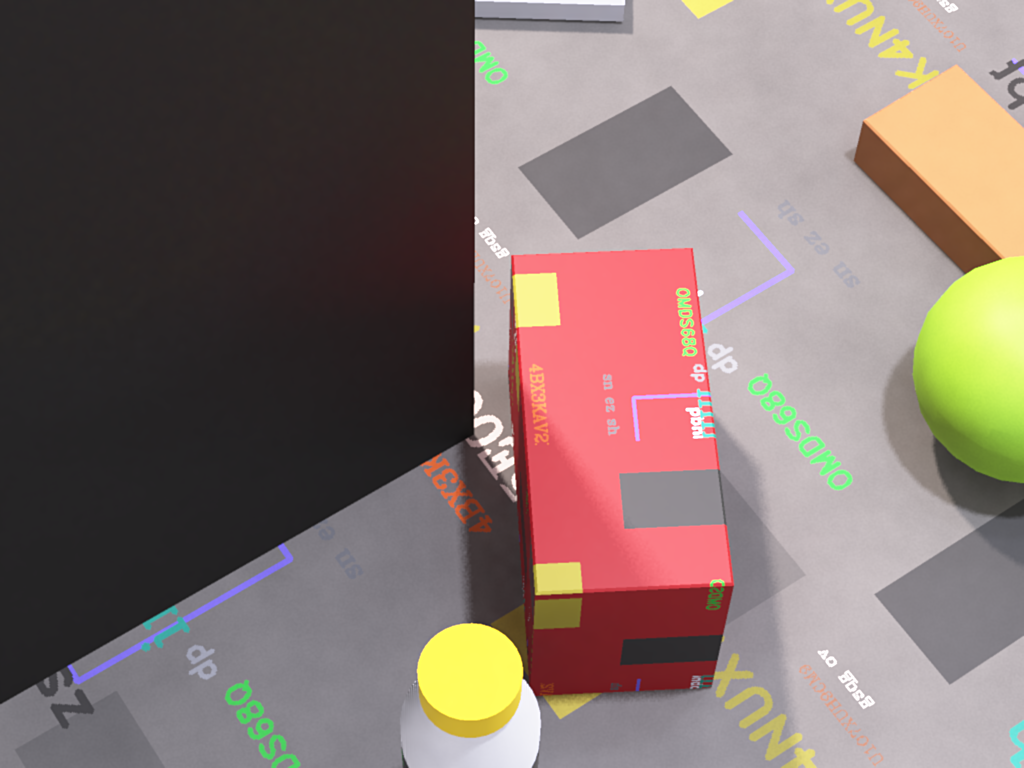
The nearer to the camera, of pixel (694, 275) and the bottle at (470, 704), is the bottle at (470, 704).
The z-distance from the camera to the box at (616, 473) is 72.7 centimetres.
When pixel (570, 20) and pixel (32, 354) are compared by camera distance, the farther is pixel (570, 20).
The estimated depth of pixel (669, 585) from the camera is 70.6 centimetres.
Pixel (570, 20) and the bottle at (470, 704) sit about 37.3 centimetres from each other.
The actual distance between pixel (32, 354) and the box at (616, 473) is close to 19.7 centimetres.
